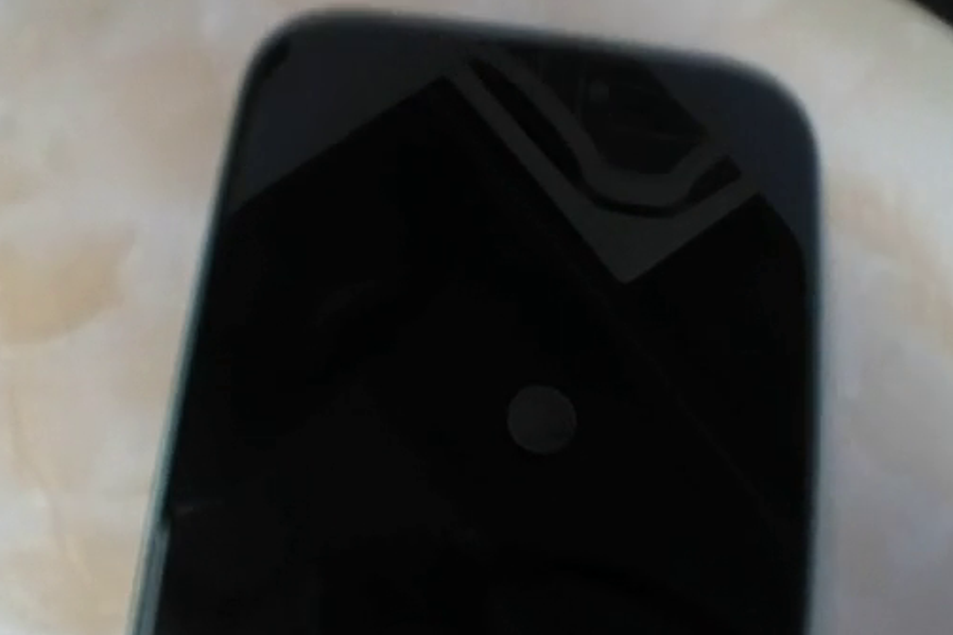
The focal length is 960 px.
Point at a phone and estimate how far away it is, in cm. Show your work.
Pixel: (479, 549)
Edge pixels: (174, 407), (814, 444)
Size in pixels = √((814 - 174)² + (444 - 407)²) = 641 px
Physical size ≈ 7.3 cm
Distance = focal length · physical size / size in pixels = 960 · 7.3 / 641 = 10.9 cm
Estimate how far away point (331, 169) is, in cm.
11.3
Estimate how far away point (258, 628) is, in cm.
9.8
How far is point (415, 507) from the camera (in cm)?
10.1
